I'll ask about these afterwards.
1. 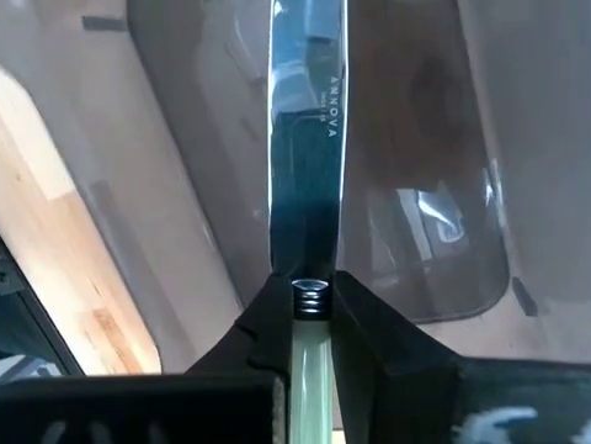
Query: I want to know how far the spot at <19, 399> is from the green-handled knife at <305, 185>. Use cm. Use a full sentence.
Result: A straight line from the spot at <19, 399> to the green-handled knife at <305, 185> would be 7.3 centimetres long.
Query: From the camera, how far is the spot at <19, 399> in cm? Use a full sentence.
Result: From where the picture was taken, the spot at <19, 399> is about 3.3 centimetres away.
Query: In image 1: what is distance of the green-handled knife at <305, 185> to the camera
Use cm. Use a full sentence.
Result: The depth of the green-handled knife at <305, 185> is 9.7 centimetres.
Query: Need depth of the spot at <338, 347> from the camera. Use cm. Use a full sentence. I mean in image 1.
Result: The estimated depth of the spot at <338, 347> from the camera is 7.8 centimetres.
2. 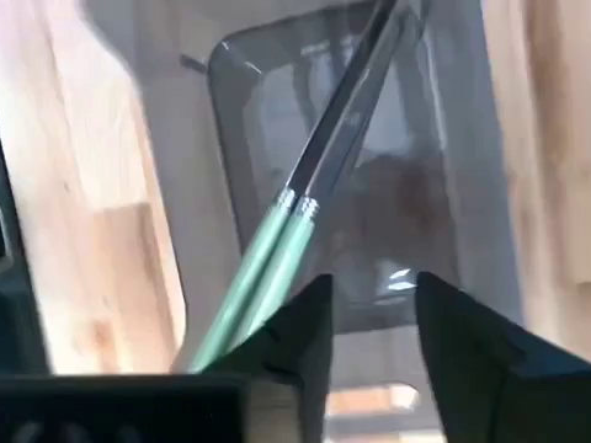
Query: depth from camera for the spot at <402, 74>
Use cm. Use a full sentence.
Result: The spot at <402, 74> sits 20.1 centimetres from the camera.
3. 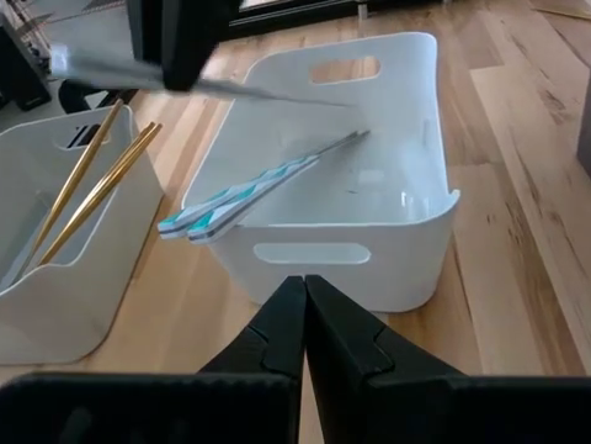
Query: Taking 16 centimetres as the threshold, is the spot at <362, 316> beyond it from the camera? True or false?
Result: False
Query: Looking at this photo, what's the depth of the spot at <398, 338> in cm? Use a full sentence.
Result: Looking through the camera, the spot at <398, 338> is about 7.1 centimetres away.
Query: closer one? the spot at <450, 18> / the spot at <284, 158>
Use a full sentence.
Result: The nearer to the camera, of the spot at <450, 18> and the spot at <284, 158>, is the spot at <284, 158>.
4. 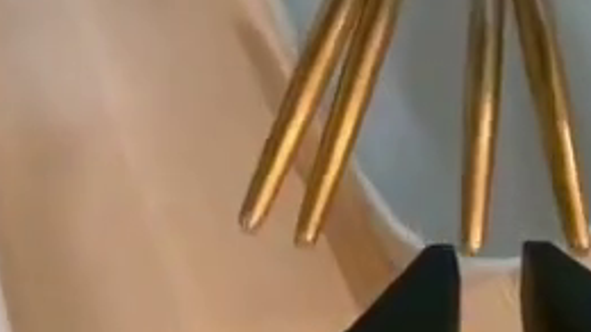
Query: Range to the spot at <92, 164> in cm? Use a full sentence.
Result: In this image, the depth of the spot at <92, 164> is roughly 23.0 centimetres.
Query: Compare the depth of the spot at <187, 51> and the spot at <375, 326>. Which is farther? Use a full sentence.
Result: When the spot at <187, 51> and the spot at <375, 326> are compared by camera distance, the farther is the spot at <187, 51>.
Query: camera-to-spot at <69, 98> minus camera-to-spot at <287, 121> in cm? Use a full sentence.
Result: The spot at <69, 98> is more remote from the camera than the spot at <287, 121> by 7.4 centimetres.
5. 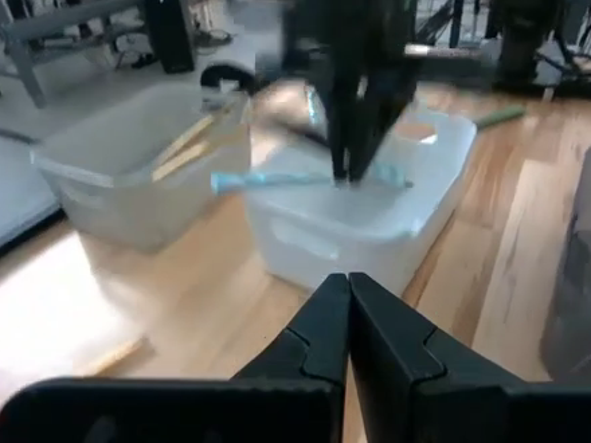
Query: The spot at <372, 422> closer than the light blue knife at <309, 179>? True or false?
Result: True
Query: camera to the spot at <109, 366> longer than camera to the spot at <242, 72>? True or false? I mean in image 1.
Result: True
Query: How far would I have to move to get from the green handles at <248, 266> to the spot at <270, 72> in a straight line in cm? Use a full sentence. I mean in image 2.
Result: From the green handles at <248, 266> to the spot at <270, 72> it is 11.5 centimetres.
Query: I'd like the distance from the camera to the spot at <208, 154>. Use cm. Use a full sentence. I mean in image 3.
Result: The depth of the spot at <208, 154> is 24.3 centimetres.
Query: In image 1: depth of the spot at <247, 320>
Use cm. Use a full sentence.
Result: From where the picture was taken, the spot at <247, 320> is about 7.5 centimetres away.
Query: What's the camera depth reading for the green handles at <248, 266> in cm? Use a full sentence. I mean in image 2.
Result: Relative to the camera, the green handles at <248, 266> sit at a depth of 16.2 centimetres.
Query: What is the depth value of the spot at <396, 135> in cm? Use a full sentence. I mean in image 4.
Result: The estimated depth of the spot at <396, 135> from the camera is 21.9 centimetres.
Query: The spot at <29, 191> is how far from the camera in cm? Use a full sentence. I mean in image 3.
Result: The photo places the spot at <29, 191> at a depth of 36.1 centimetres.
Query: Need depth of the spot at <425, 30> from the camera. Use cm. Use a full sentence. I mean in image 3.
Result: The photo places the spot at <425, 30> at a depth of 48.4 centimetres.
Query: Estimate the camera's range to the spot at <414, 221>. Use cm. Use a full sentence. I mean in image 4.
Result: The distance from the camera to the spot at <414, 221> is 21.0 centimetres.
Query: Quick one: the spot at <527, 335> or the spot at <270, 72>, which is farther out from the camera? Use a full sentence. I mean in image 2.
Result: When the spot at <270, 72> and the spot at <527, 335> are compared by camera distance, the farther is the spot at <270, 72>.
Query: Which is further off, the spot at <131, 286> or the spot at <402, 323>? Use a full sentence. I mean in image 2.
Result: Of the spot at <131, 286> and the spot at <402, 323>, the one farther from the camera is the spot at <131, 286>.
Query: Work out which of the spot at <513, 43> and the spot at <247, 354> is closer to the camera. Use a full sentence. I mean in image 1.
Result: Between the spot at <513, 43> and the spot at <247, 354>, the one more in the foreground is the spot at <247, 354>.
